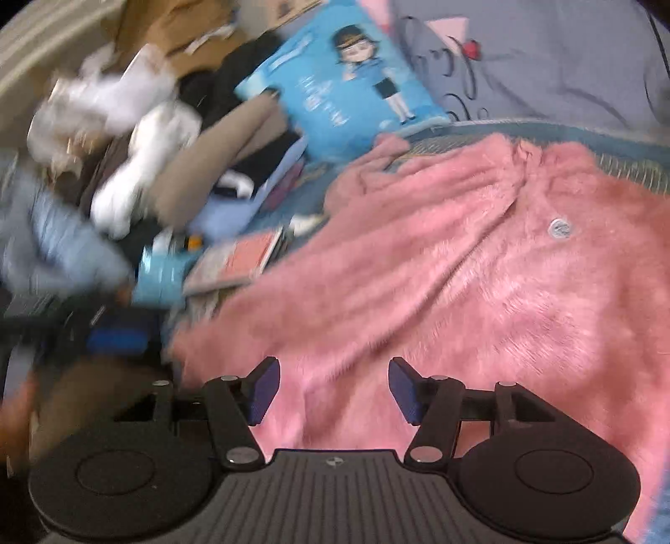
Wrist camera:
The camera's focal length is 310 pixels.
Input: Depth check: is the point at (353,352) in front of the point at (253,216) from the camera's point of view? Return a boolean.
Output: true
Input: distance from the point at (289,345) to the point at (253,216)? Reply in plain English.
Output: Taking depth into account, the point at (289,345) and the point at (253,216) are 0.396 m apart.
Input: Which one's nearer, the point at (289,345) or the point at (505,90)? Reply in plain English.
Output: From the camera's viewpoint, the closer of the point at (289,345) and the point at (505,90) is the point at (289,345).
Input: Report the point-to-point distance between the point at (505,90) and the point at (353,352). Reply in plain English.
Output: The distance from the point at (505,90) to the point at (353,352) is 0.595 m.
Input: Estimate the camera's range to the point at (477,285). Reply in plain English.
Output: The camera sees the point at (477,285) at a depth of 0.245 m.
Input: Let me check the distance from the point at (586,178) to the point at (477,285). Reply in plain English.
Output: Measured in 3D, the distance from the point at (586,178) to the point at (477,285) is 0.205 m.
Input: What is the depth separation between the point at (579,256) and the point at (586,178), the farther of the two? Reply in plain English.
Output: The range offset of the point at (586,178) beyond the point at (579,256) is 0.035 m.
